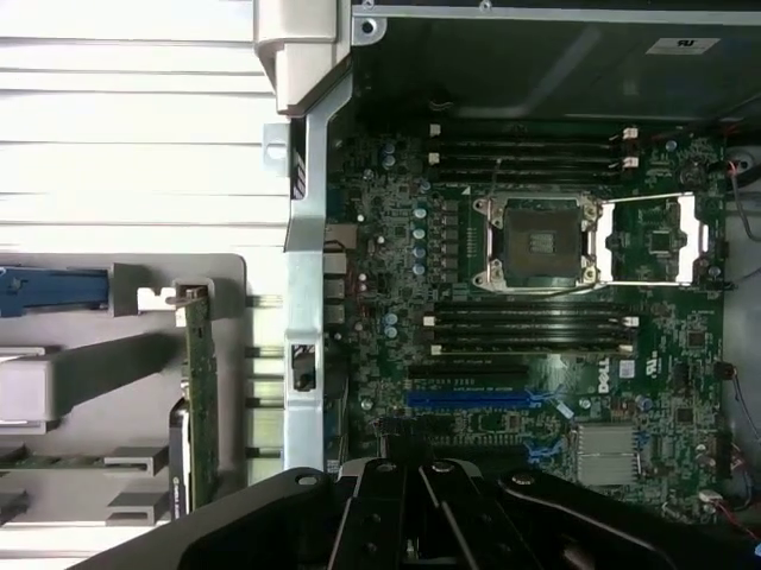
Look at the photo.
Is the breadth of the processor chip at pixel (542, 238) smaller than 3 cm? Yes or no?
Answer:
no
